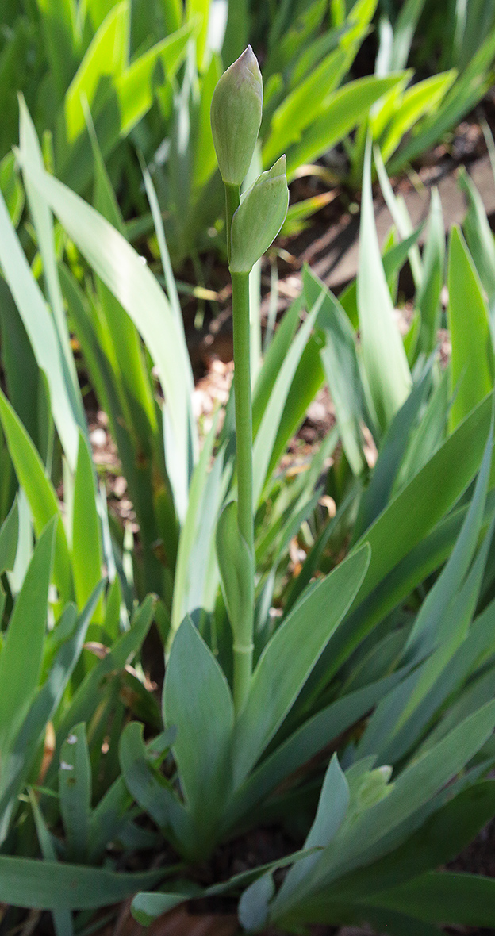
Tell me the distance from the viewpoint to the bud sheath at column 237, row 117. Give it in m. 0.416 metres
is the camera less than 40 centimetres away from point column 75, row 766 no
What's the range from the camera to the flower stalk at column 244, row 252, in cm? 44.1 centimetres
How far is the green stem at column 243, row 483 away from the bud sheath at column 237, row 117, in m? 0.190 metres
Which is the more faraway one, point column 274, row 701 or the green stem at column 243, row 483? point column 274, row 701
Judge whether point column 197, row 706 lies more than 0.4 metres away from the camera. yes
